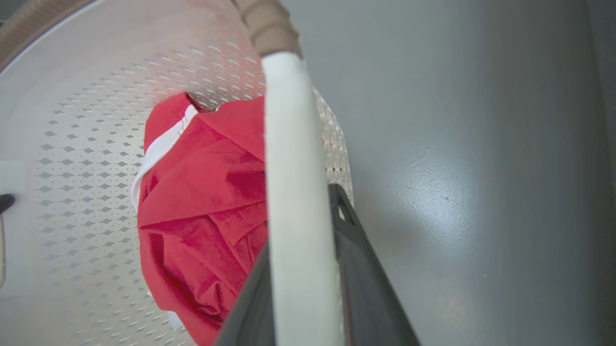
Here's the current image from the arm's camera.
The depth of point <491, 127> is 192 millimetres.
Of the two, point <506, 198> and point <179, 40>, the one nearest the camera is point <179, 40>.
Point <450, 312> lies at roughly 194 millimetres from the camera.
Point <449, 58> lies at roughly 206 millimetres from the camera.
